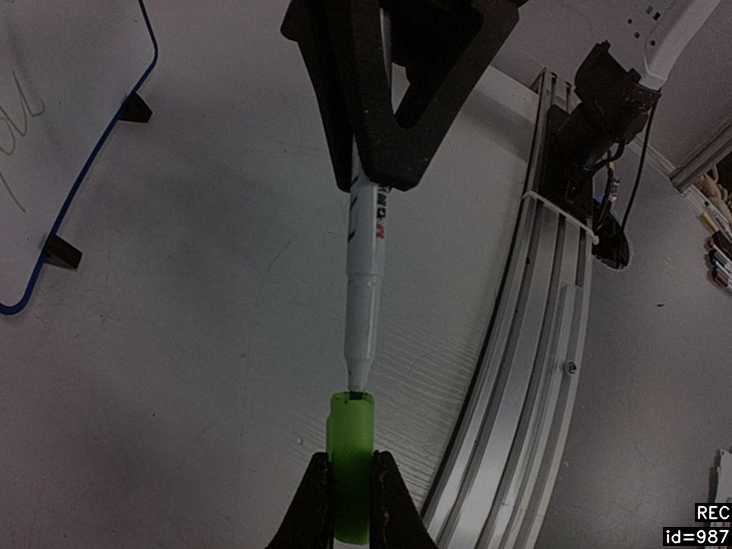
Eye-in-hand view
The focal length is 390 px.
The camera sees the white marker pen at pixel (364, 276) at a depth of 97 millimeters.
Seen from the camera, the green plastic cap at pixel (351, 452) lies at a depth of 88 millimeters.
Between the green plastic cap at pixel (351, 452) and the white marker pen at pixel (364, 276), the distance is 44 millimeters.
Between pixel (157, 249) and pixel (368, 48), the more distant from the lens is pixel (157, 249).
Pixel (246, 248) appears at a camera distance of 280 millimeters.
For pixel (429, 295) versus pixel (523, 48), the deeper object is pixel (523, 48).
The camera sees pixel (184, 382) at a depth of 225 millimeters.
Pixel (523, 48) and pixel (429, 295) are 469 millimeters apart.
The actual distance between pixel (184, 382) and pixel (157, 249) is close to 100 millimeters.
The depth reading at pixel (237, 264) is 272 millimeters.
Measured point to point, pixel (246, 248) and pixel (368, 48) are 211 millimeters apart.
